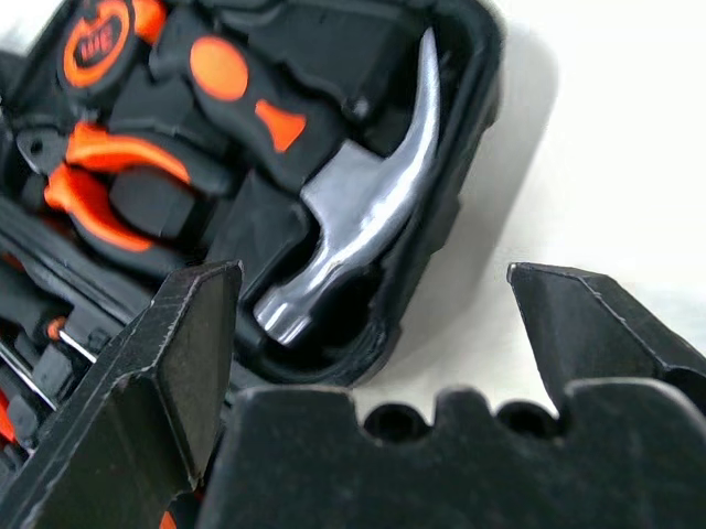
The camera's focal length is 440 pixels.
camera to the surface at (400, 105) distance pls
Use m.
0.145
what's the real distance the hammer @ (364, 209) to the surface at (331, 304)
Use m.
0.031
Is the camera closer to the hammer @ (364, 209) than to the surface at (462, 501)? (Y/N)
N
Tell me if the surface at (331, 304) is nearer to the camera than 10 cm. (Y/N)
N
